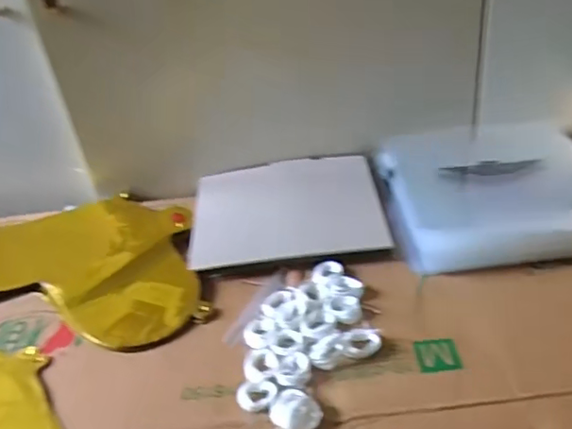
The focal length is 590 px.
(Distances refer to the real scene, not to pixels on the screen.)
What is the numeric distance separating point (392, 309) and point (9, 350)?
13.53 inches

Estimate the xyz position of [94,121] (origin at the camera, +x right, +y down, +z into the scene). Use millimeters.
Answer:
(-218, -106, 679)

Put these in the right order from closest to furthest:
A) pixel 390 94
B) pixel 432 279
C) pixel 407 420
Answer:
pixel 407 420 → pixel 432 279 → pixel 390 94

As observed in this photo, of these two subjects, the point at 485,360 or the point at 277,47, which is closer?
the point at 485,360

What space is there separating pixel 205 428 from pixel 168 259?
0.203 m

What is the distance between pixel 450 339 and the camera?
0.481 metres

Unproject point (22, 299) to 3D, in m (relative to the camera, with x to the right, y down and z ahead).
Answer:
(-0.264, 0.084, 0.594)

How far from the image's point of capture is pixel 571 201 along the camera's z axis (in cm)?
65.7

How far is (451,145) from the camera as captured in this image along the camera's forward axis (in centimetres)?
70.8

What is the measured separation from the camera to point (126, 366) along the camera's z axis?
1.642ft

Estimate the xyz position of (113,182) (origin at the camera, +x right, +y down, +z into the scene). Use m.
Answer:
(-0.210, -0.039, 0.725)

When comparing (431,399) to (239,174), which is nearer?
(431,399)

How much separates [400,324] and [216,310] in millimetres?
166

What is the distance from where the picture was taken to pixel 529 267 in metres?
0.544

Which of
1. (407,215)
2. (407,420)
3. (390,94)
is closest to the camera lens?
(407,420)

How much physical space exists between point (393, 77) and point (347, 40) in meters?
0.078

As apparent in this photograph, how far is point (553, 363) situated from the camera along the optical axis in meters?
0.453

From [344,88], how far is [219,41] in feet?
0.577

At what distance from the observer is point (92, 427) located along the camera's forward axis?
451 mm

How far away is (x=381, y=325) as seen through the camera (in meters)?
0.500

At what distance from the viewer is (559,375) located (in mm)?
444

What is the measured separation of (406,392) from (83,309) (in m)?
0.306

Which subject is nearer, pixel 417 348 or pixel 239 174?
pixel 417 348
